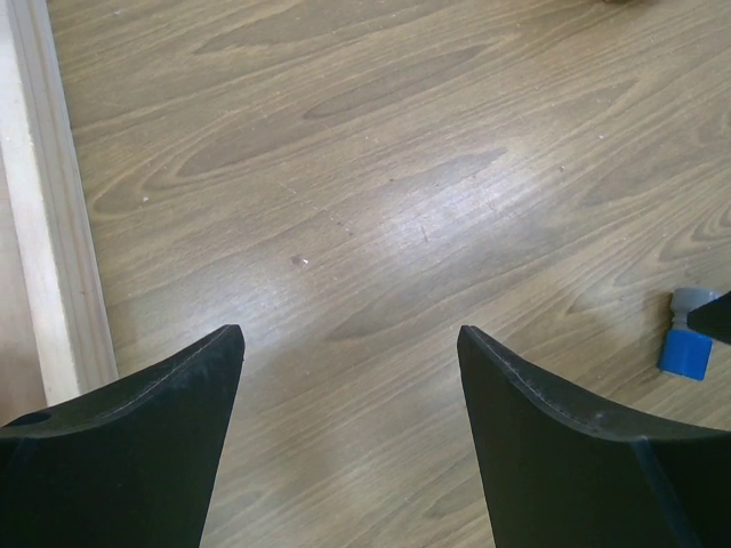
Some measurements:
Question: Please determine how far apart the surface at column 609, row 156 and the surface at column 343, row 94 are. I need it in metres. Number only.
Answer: 0.21

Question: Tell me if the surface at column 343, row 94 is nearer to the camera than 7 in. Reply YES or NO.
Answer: NO

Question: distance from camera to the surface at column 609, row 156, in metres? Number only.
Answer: 0.35

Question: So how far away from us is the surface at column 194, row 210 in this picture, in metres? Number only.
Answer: 0.30

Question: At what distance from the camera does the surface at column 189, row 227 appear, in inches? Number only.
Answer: 12

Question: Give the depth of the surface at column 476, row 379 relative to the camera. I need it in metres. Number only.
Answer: 0.12

